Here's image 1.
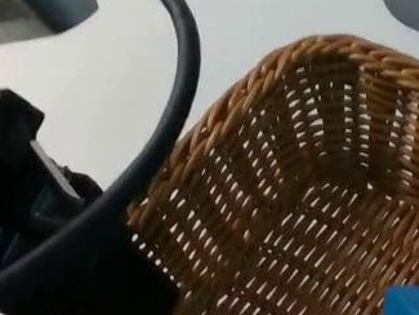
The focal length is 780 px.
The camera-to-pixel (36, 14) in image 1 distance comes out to 11.5 inches.
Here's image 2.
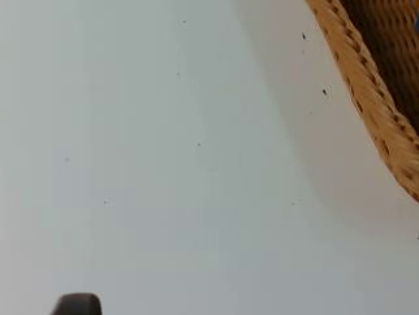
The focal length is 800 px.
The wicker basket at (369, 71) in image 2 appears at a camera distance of 18.7 inches.
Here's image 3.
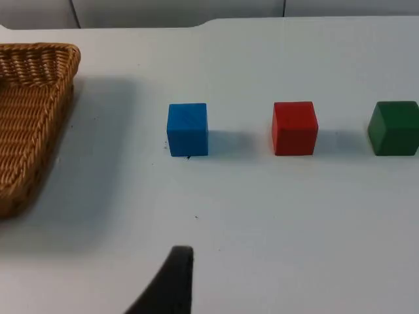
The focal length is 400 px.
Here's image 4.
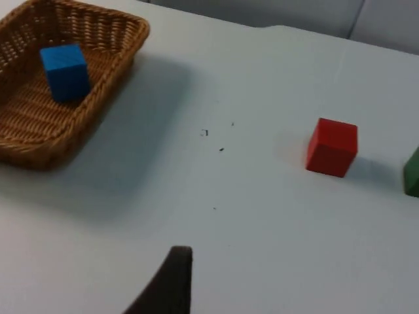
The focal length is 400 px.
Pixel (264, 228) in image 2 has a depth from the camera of 18.8 inches.
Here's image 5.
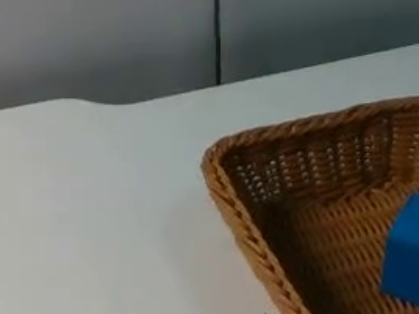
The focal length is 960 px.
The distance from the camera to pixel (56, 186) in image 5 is 28.8 inches.
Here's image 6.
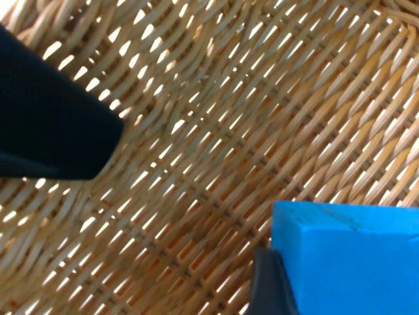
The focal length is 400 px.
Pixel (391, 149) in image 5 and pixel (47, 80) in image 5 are 12.7 inches apart.
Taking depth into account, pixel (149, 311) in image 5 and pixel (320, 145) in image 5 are 6.7 inches apart.
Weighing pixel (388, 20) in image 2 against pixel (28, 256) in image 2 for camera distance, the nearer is pixel (28, 256) in image 2.
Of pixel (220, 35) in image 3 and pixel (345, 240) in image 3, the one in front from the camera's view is pixel (345, 240) in image 3.
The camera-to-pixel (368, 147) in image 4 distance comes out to 21.8 inches.
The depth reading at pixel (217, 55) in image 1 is 23.5 inches.
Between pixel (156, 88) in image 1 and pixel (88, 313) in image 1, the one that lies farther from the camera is pixel (156, 88) in image 1.
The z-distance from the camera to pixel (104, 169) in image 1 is 21.3 inches.
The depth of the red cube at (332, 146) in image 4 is 18.8 inches.
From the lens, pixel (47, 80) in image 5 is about 33.8 inches away.
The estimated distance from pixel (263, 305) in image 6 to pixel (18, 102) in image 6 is 2.9 inches.
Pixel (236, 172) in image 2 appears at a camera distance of 19.8 inches.
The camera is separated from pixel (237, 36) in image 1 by 23.9 inches.
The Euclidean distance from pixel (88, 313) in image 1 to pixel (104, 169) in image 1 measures 9.9 inches.
